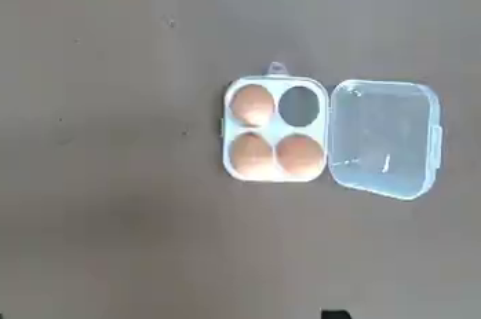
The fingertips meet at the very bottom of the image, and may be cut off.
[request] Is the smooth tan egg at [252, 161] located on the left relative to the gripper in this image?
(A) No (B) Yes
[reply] A
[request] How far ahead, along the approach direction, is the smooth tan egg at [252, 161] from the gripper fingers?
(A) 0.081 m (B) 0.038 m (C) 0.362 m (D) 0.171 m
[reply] C
